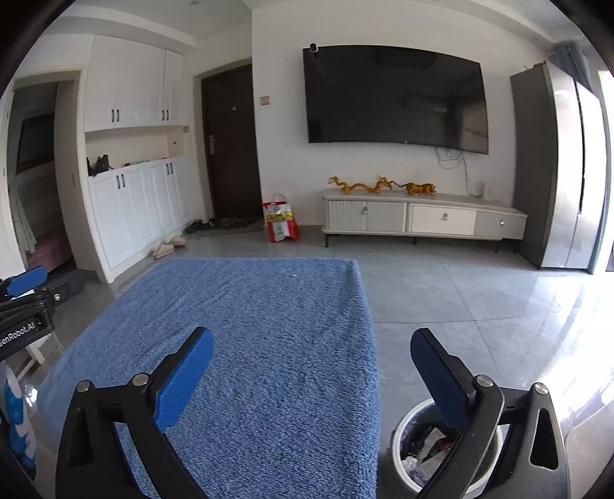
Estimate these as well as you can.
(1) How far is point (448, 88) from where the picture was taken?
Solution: 1.28 metres
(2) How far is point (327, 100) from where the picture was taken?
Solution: 1.54 metres
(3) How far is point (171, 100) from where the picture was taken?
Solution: 1.88 metres
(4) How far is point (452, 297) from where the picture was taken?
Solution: 1.12 metres
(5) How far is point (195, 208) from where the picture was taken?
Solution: 2.68 metres
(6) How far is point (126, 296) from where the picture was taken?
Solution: 0.47 metres
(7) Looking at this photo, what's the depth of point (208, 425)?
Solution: 0.21 metres
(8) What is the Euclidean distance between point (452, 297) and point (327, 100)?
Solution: 1.64 metres
